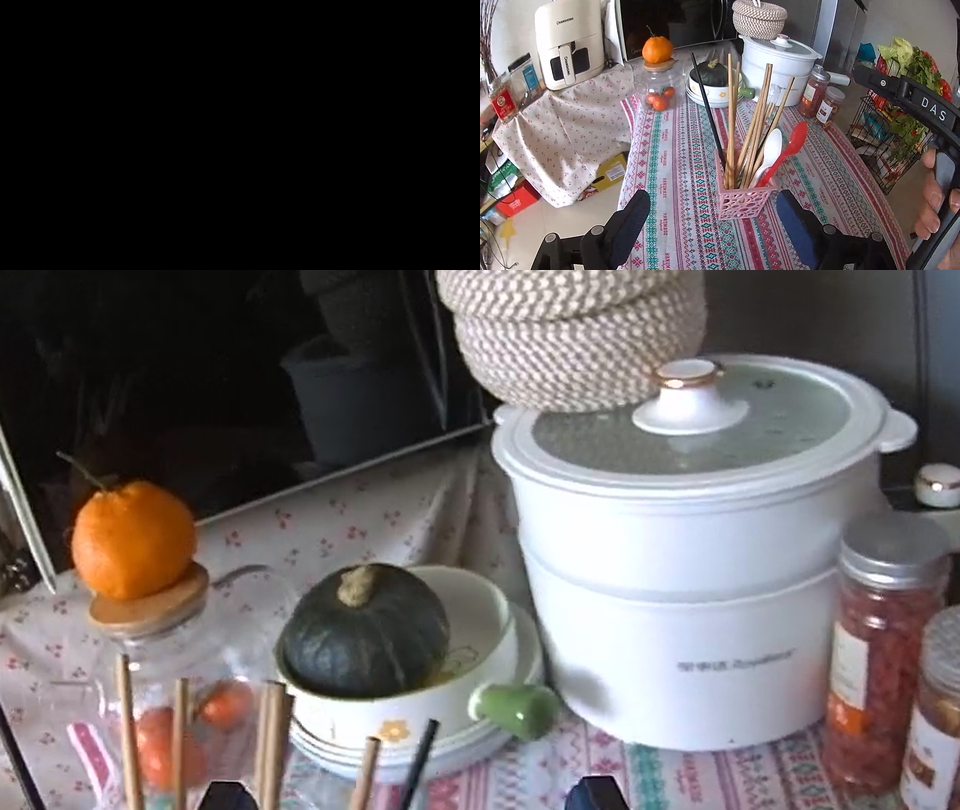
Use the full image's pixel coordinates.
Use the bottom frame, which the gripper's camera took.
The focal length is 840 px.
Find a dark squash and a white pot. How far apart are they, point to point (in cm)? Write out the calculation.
Dark squash: pixel (366, 632), depth ≈ 49.1 cm
White pot: pixel (694, 559), depth ≈ 39.9 cm
Offset across the image ≈ 17.2 cm
Depth offset = 49.1 - 39.9 = 9.2 cm
Total distance = √(offset across the image² + depth offset²) = √(17.2² + 9.2²) = 19.5 cm
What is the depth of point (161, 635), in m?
0.516
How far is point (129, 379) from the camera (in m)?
0.578
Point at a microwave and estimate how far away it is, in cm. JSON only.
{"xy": [230, 355], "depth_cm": 60.7}
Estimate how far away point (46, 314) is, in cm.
53.4
